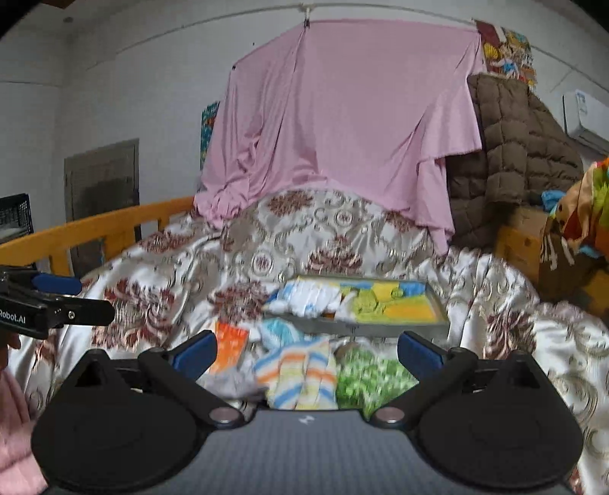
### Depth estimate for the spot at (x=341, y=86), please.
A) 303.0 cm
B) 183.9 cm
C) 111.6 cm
C)

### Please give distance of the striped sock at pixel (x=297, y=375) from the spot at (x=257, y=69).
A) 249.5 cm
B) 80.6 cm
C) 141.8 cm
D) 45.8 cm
C)

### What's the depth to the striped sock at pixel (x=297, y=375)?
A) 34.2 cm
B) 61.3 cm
A)

